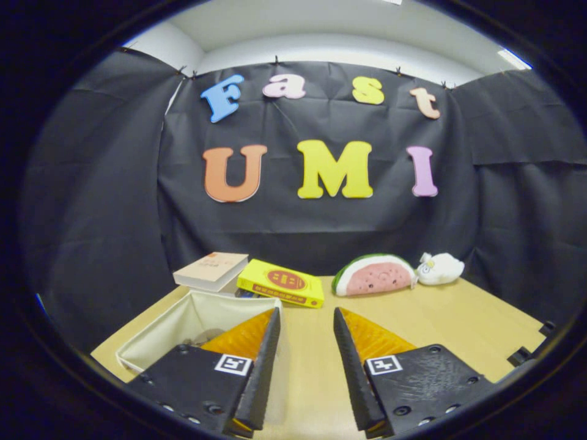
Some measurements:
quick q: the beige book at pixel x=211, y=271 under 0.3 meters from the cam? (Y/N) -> N
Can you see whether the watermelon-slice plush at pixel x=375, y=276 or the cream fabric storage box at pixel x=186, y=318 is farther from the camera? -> watermelon-slice plush
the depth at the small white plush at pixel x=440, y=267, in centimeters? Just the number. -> 53.9
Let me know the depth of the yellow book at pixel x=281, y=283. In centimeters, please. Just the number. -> 55.9
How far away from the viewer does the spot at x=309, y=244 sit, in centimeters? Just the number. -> 90.6
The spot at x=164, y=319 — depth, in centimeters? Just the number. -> 23.1
